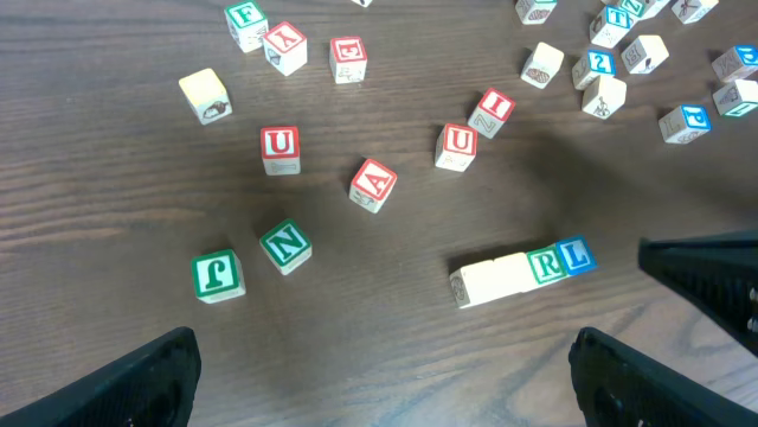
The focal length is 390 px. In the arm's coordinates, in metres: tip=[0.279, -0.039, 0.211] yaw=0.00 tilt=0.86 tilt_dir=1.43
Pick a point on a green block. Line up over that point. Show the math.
Green block: at (286, 242)
Where the gripper would land: (333, 366)
Offset right in the image ≈ -0.041 m
Offset up in the image ≈ 0.086 m
Image right, in the arm's axes = (cos(yaw), sin(yaw)) = (cos(0.00), sin(0.00)) = (1.000, 0.000)
Image up, in the arm's axes = (-sin(yaw), cos(yaw)) = (0.000, 1.000)
Move = offset right × image right + offset up × image up = -0.041 × (1.000, 0.000) + 0.086 × (0.000, 1.000) = (-0.041, 0.086) m
Target = tip + move = (0.279, -0.039) + (-0.041, 0.086) = (0.238, 0.047) m
Length of the move = √((-0.041)² + 0.086²) = 0.095 m
Already lined up (within 0.02 m)? 0.095 ≥ 0.02, so no
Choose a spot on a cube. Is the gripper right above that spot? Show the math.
Cube: at (204, 89)
Where the gripper would land: (333, 366)
Offset right in the image ≈ -0.122 m
Offset up in the image ≈ 0.215 m
Image right, in the arm's axes = (cos(yaw), sin(yaw)) = (cos(0.00), sin(0.00)) = (1.000, 0.000)
Image up, in the arm's axes = (-sin(yaw), cos(yaw)) = (0.000, 1.000)
Move = offset right × image right + offset up × image up = -0.122 × (1.000, 0.000) + 0.215 × (0.000, 1.000) = (-0.122, 0.215) m
Target = tip + move = (0.279, -0.039) + (-0.122, 0.215) = (0.157, 0.176) m
Length of the move = √((-0.122)² + 0.215²) = 0.247 m
Lined up (within 0.02 m)? 0.247 ≥ 0.02, so no
